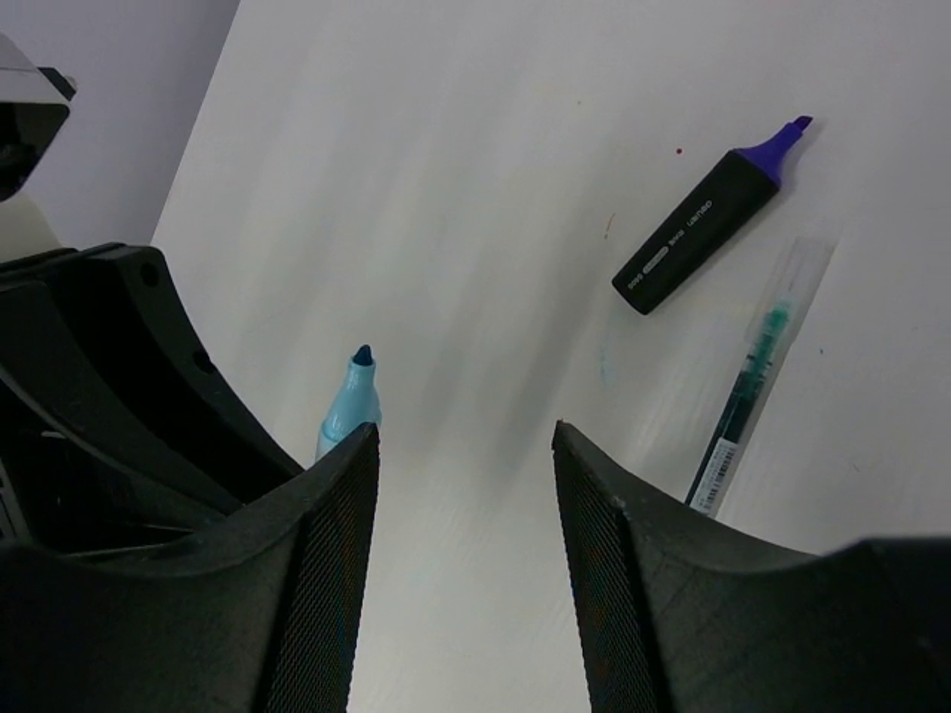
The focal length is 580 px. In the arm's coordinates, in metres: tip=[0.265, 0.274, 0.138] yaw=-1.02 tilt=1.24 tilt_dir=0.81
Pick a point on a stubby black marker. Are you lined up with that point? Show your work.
Stubby black marker: pixel (740, 184)
Where the gripper would land if it went straight down: (651, 472)
Error right in the picture ≈ 0.055 m
Error up in the picture ≈ 0.109 m
Picture right, in the arm's axes = (cos(yaw), sin(yaw)) = (cos(-1.02), sin(-1.02)) = (0.523, -0.852)
Picture up, in the arm's axes = (-sin(yaw), cos(yaw)) = (0.852, 0.523)
Move = error right × picture right + error up × picture up = 0.055 × (0.523, -0.852) + 0.109 × (0.852, 0.523) = (0.122, 0.010) m
Target = tip + move = (0.265, 0.274) + (0.122, 0.010) = (0.387, 0.284) m
Distance to move = √(0.122² + 0.010²) = 0.122 m
Lined up (within 0.02 m)? 0.122 ≥ 0.02, so no
